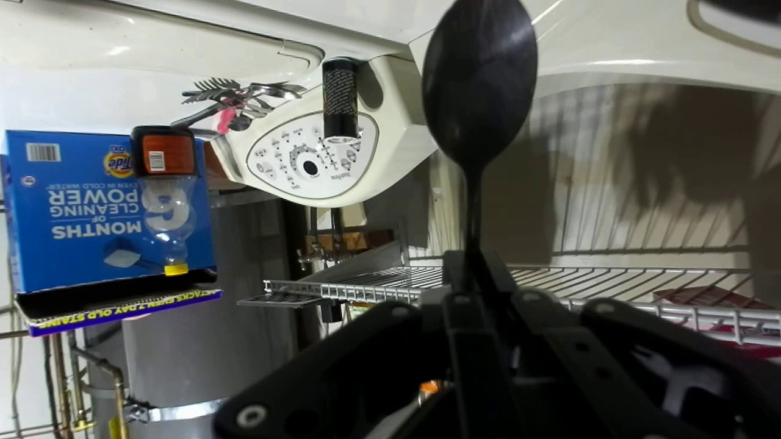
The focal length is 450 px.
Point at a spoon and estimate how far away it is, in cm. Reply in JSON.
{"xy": [479, 83], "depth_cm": 15.0}
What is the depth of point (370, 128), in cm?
58.6
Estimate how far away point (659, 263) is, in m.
0.647
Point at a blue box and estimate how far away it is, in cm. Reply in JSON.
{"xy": [103, 213], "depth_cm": 73.4}
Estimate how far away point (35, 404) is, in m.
1.755
